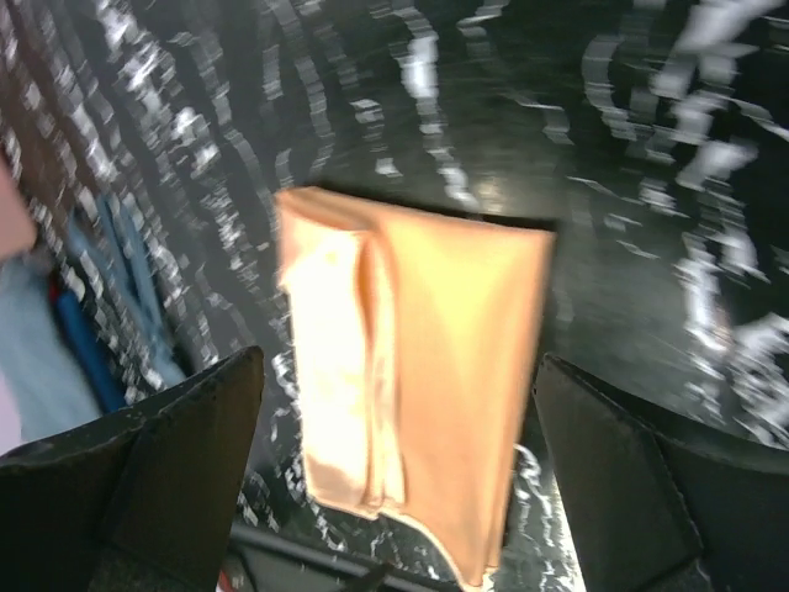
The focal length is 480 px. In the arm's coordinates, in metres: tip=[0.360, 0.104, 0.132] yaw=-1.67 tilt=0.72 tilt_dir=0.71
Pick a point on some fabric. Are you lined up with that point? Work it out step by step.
Fabric: at (409, 360)
Going straight down, the gripper lands at: (515, 267)
Offset right in the image ≈ -0.068 m
Offset up in the image ≈ -0.078 m
Image right, in the arm's axes = (cos(yaw), sin(yaw)) = (cos(-1.67), sin(-1.67)) = (-0.099, -0.995)
Image up, in the arm's axes = (-sin(yaw), cos(yaw)) = (0.995, -0.099)
Move = offset right * image right + offset up * image up = -0.068 * (-0.099, -0.995) + (-0.078) * (0.995, -0.099) = (-0.071, 0.075) m
New position = tip + move = (0.360, 0.104) + (-0.071, 0.075) = (0.289, 0.179) m
Distance to move = sqrt((-0.071)^2 + 0.075^2) = 0.103 m
Lined up (within 0.02 m)? 0.103 >= 0.02, so no
